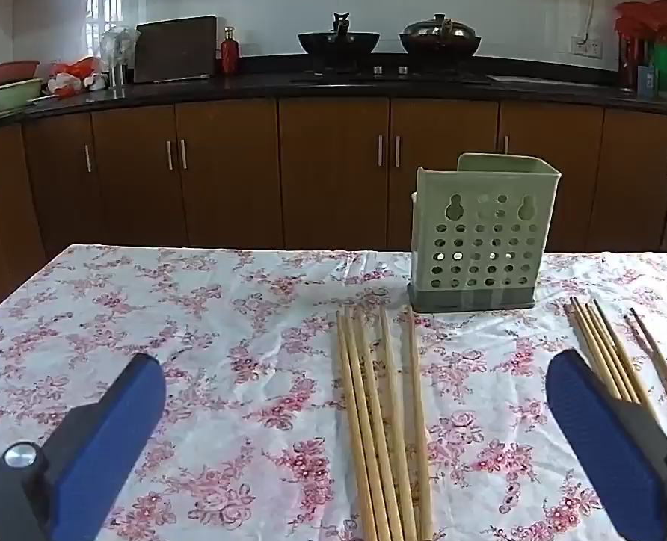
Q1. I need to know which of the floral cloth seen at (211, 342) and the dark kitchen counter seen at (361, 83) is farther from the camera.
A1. the dark kitchen counter

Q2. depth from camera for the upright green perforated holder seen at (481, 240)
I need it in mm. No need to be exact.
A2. 404 mm

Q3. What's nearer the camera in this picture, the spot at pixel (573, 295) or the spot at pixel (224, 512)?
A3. the spot at pixel (224, 512)

